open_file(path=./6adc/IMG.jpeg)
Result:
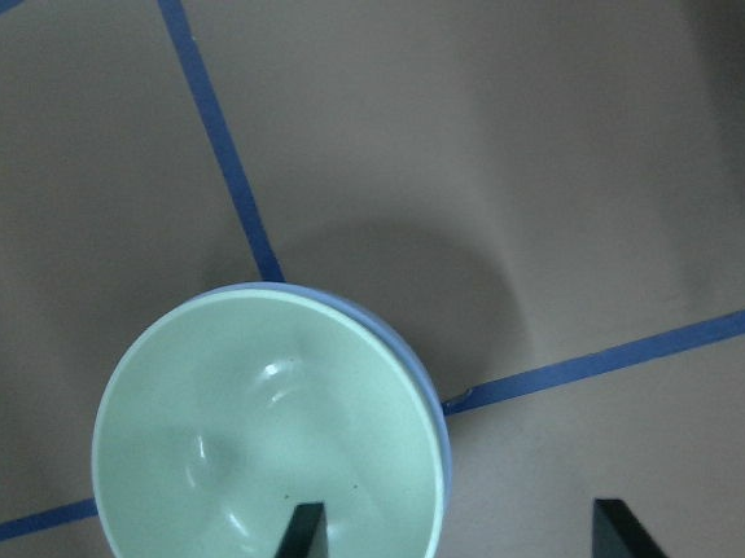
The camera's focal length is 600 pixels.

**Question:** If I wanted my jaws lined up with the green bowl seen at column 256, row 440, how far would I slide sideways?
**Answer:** left by 85 mm

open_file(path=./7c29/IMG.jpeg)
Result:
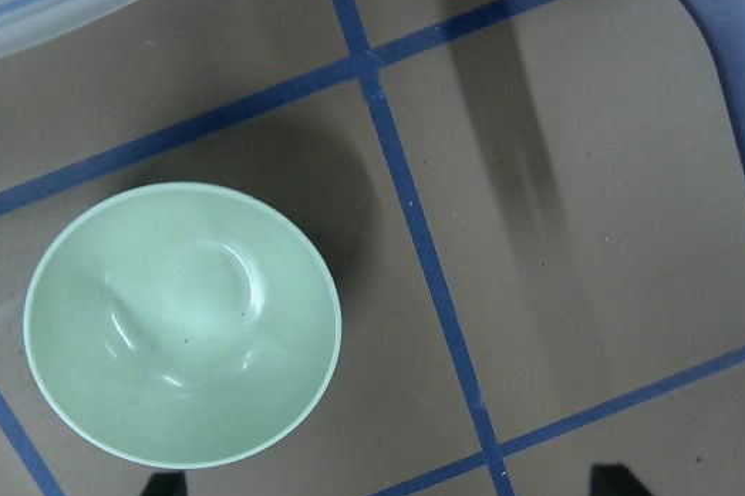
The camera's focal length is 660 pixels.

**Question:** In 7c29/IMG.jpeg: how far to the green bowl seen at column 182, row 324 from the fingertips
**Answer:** about 200 mm

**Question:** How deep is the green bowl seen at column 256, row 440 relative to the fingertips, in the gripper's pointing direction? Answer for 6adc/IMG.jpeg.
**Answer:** about 118 mm

